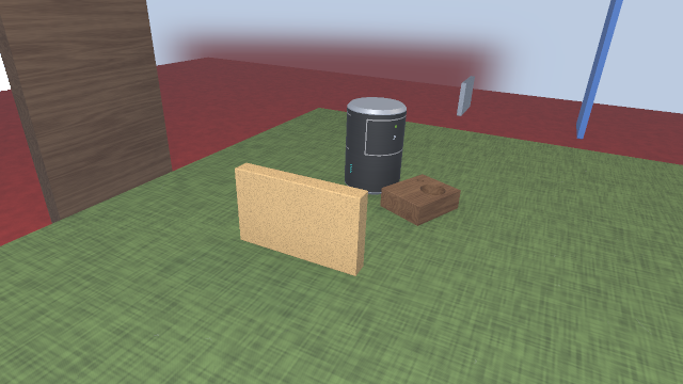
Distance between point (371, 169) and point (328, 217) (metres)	0.166
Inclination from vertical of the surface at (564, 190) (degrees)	90
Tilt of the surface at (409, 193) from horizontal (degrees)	1
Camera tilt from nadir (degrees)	64
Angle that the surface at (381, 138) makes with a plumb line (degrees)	0
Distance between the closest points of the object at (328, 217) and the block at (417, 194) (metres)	0.103
